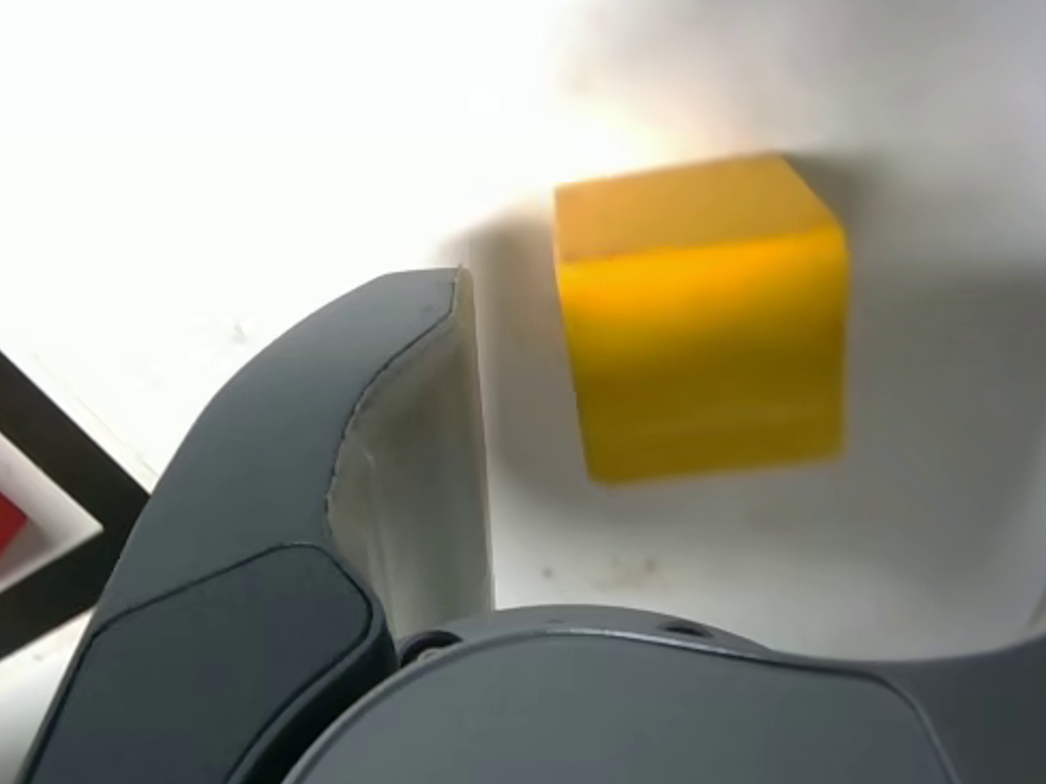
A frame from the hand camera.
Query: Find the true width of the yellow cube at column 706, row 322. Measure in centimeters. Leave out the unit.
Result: 4.1
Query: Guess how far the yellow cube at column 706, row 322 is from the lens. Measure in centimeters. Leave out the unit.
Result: 12.3
